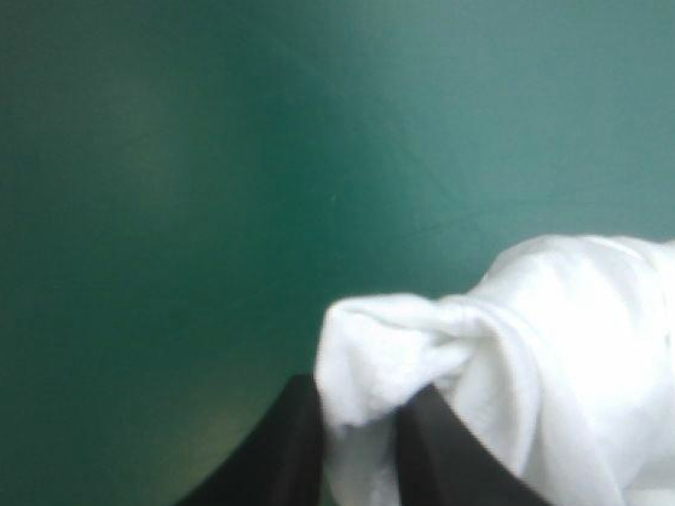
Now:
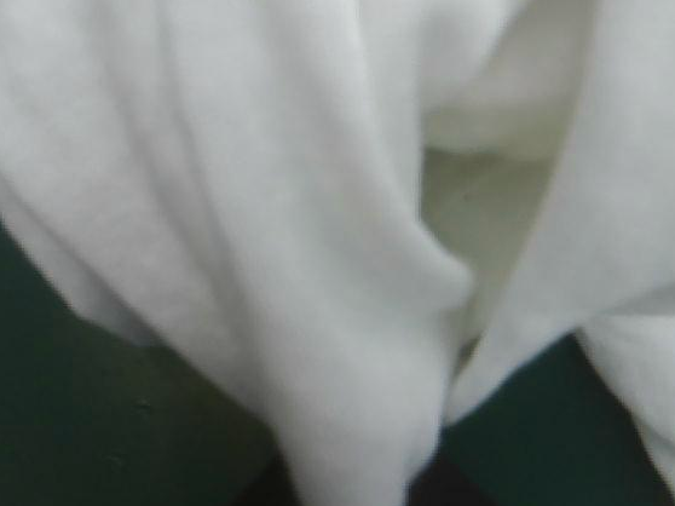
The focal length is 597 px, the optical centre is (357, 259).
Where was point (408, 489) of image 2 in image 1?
on the gripper
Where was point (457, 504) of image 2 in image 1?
on the gripper
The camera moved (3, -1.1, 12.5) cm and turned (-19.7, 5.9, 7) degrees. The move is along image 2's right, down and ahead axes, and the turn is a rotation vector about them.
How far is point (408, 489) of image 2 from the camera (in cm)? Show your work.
Same point in image 1: it moves with the camera, so can't triangulate
Depth by eye ≈ 7.7 cm
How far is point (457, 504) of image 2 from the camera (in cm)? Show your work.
Same point in image 1: it moves with the camera, so can't triangulate
Depth by eye ≈ 7.4 cm
